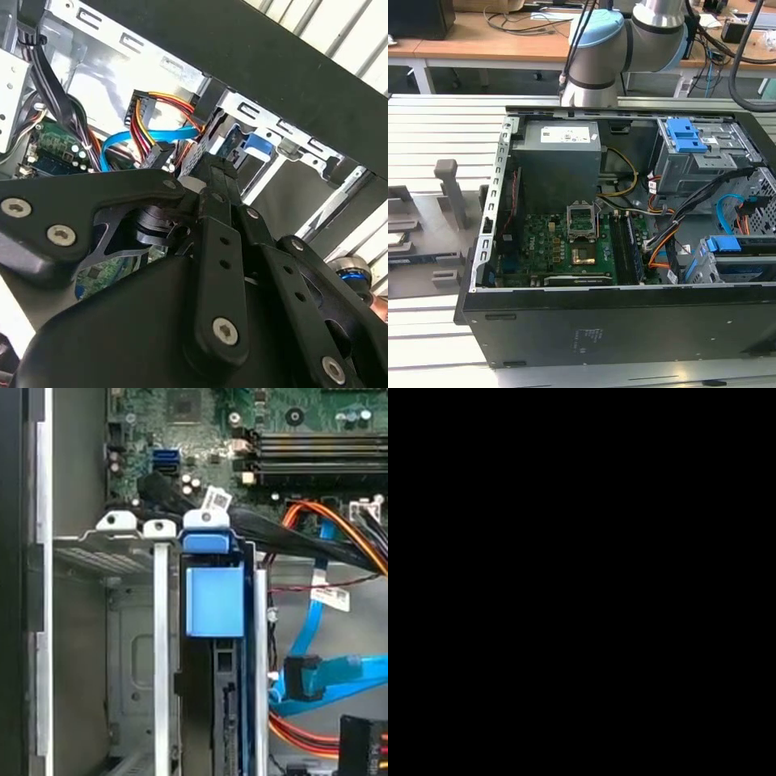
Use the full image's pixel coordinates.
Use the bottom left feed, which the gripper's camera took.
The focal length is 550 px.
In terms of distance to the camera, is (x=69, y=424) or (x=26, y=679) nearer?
(x=26, y=679)

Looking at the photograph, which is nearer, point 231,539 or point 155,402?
point 231,539

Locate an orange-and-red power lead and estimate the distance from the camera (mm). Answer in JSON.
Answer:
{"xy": [371, 753], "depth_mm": 170}

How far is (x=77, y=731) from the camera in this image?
0.29m

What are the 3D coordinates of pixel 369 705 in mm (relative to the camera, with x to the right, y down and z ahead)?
(116, 82, 346)

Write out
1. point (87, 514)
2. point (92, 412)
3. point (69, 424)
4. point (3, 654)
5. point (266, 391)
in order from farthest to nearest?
point (266, 391), point (92, 412), point (87, 514), point (69, 424), point (3, 654)

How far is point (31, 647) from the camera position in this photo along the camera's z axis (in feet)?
0.66

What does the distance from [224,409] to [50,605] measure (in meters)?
0.21

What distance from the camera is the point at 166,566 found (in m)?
0.21

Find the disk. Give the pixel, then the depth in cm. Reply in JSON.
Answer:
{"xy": [214, 698], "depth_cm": 20.8}

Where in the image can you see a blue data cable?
(356,677)

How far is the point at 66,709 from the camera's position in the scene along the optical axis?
0.28 meters

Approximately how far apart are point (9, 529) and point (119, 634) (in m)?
0.17

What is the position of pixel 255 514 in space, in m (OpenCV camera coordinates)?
(0.032, -0.034, 0.278)

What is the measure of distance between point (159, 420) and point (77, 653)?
0.519 feet

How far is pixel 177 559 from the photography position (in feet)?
0.73

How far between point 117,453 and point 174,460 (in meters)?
0.04

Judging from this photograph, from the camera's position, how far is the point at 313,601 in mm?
289

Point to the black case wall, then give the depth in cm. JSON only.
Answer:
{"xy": [1, 623], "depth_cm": 19.8}

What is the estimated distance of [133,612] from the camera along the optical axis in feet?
1.20

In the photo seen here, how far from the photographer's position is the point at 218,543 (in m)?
0.20
